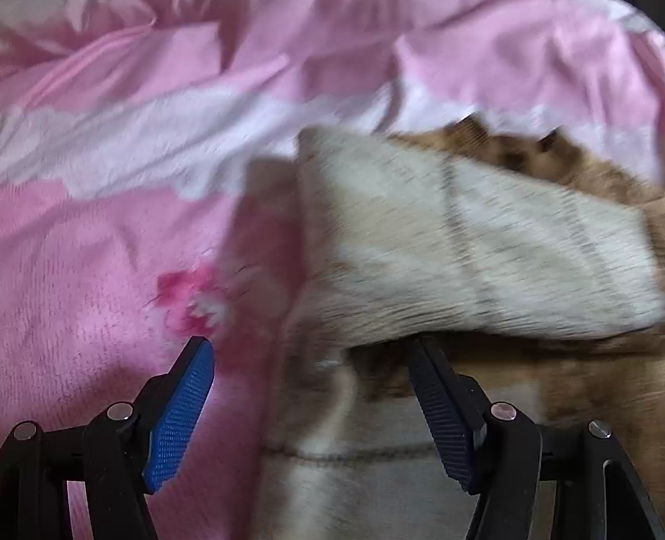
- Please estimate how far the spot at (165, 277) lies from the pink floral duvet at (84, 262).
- 4.9 cm
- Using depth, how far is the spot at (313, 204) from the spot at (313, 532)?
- 14.5 cm
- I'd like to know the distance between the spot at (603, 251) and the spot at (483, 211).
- 9.2 cm
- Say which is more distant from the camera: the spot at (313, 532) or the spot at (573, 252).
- The spot at (573, 252)
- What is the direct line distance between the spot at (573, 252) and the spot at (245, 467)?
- 20.0 cm
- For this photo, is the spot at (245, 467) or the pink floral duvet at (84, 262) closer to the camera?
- The spot at (245, 467)
